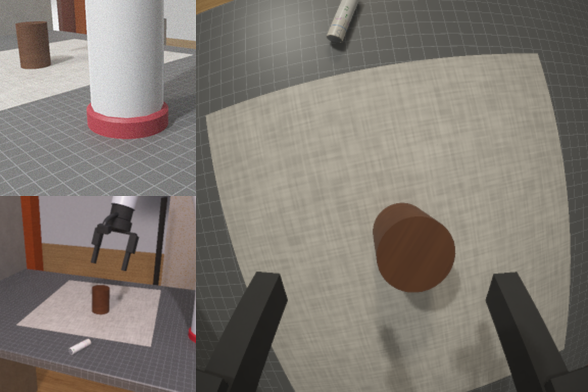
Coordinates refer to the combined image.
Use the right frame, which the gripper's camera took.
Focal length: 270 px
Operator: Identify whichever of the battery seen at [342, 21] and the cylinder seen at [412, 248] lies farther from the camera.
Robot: The battery.
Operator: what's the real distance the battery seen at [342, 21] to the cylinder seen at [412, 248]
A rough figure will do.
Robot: About 24 cm.
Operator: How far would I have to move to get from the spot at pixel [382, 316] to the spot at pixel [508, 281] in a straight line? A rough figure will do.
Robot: About 22 cm.
